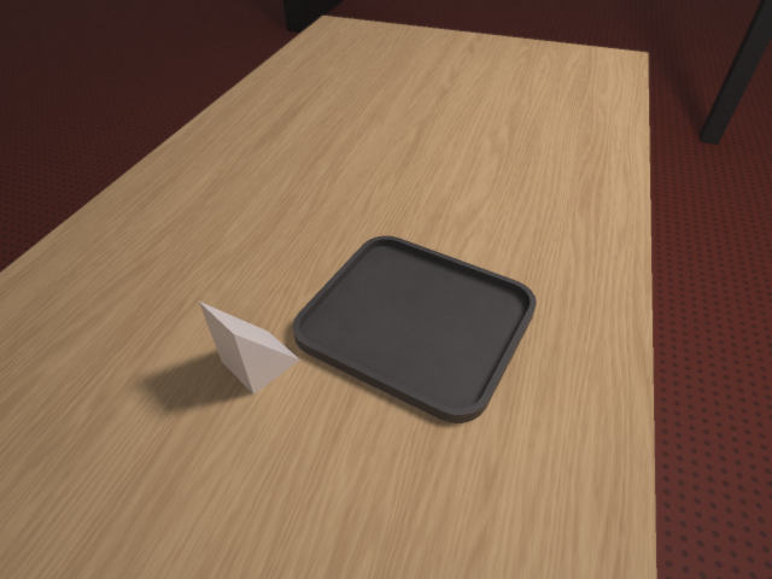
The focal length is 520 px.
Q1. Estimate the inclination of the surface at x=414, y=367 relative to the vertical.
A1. about 90°

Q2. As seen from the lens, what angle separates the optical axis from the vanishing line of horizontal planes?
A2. about 45°

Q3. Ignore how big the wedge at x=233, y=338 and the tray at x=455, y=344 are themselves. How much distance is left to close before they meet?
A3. about 7 millimeters

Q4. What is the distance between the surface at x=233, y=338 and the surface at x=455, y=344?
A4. about 184 millimeters

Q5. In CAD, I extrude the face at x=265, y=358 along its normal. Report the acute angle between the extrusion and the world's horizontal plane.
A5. about 0°

